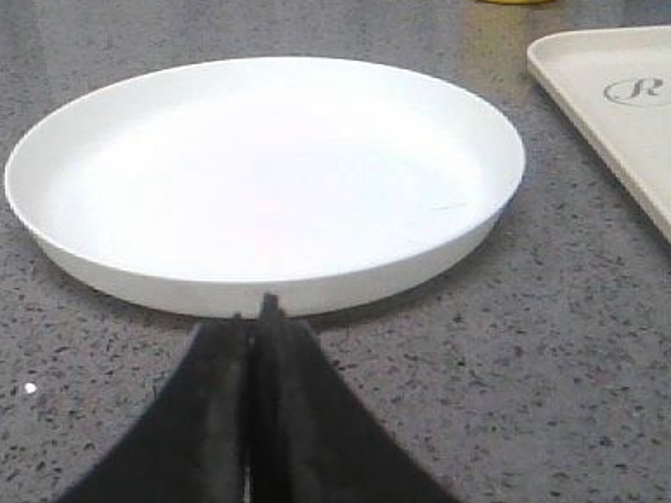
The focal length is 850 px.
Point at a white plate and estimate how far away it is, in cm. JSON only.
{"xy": [203, 188], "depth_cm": 33.2}
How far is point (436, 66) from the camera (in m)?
0.449
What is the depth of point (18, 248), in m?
0.301
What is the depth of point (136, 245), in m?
0.295
